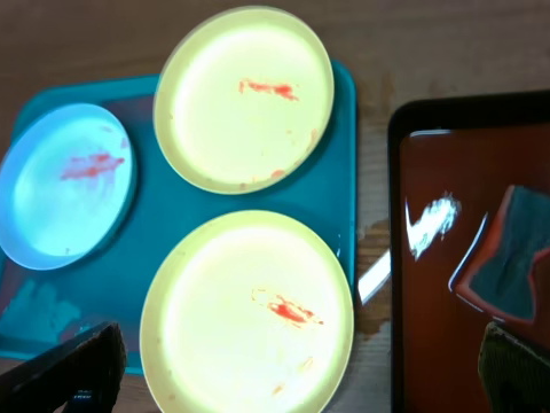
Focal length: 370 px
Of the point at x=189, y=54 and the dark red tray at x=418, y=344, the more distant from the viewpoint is the point at x=189, y=54.
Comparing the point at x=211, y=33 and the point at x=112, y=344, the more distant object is the point at x=211, y=33.
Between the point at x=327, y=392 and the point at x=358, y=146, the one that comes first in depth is the point at x=327, y=392.
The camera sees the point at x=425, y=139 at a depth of 12.5 inches.
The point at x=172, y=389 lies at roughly 12.3 inches from the camera.
